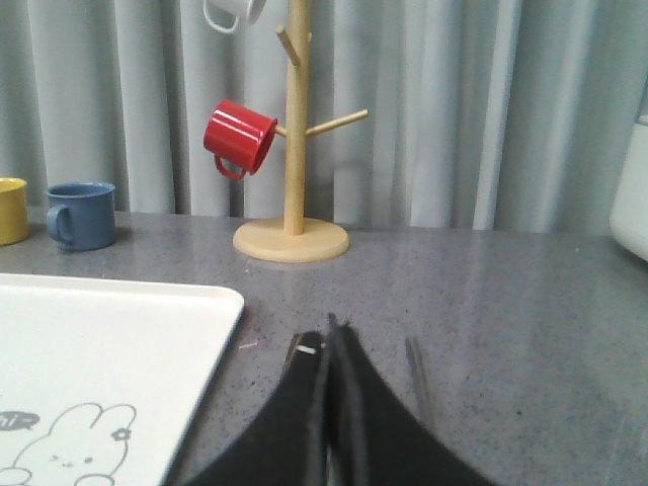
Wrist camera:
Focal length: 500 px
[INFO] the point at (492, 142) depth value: 67.6 cm.
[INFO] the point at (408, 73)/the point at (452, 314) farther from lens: The point at (408, 73).
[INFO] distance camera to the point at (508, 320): 45.9 cm.
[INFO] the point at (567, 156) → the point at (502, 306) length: 30.8 cm.
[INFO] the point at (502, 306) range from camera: 48.7 cm.
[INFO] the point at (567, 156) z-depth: 68.5 cm.
